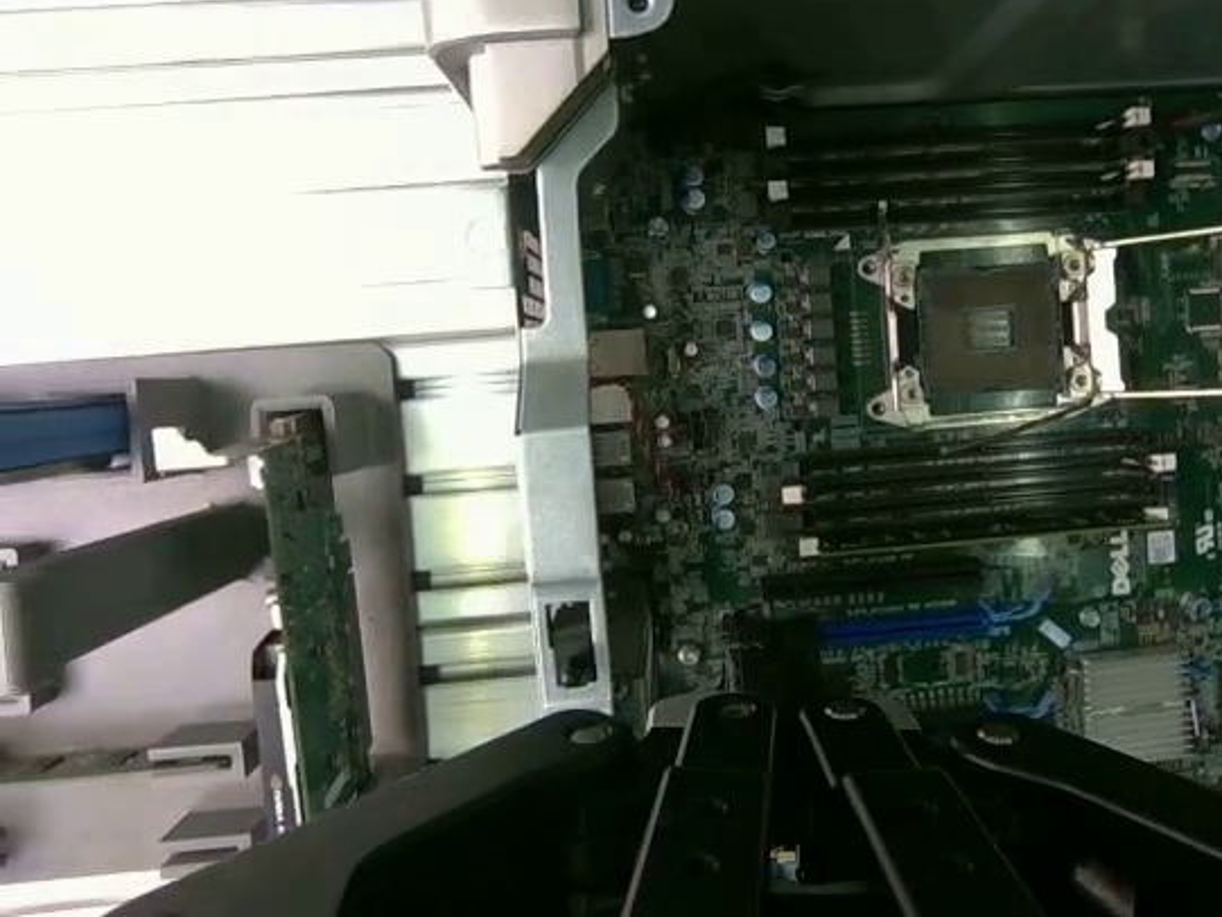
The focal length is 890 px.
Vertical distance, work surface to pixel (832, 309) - 19mm.
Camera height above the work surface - 369mm.
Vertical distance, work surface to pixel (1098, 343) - 25mm.
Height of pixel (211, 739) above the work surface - 20mm.
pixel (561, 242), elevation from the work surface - 151mm.
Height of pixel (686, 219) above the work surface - 17mm.
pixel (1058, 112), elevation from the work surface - 19mm.
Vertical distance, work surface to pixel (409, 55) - 0mm.
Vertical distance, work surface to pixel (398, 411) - 0mm.
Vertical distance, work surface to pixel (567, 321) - 151mm.
